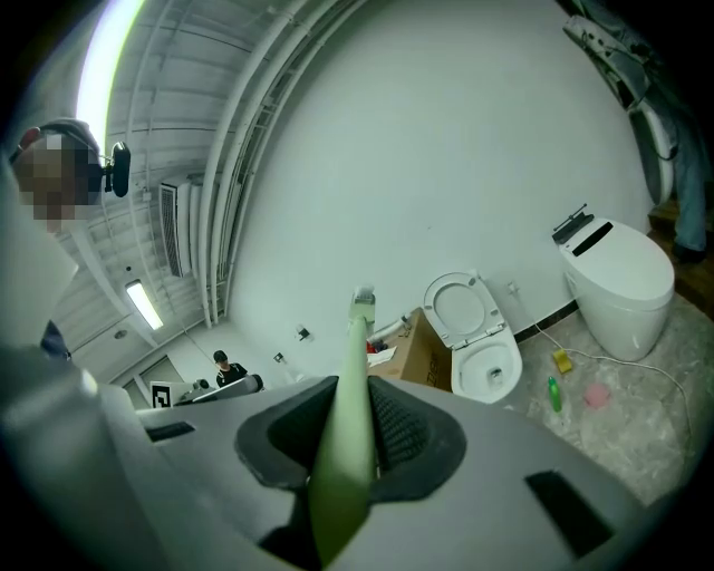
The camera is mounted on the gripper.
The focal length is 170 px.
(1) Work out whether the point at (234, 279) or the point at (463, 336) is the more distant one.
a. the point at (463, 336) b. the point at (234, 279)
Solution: b
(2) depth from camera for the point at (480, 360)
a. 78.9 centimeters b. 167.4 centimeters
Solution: a
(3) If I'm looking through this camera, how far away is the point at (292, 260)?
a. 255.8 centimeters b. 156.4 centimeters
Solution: b
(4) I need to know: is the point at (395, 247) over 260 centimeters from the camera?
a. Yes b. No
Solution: b
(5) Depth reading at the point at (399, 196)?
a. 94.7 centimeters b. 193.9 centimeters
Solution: a
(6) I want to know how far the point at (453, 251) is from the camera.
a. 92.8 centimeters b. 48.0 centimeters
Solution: a
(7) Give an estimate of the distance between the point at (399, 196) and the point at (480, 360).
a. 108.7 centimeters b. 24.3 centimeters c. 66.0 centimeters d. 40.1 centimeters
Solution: a
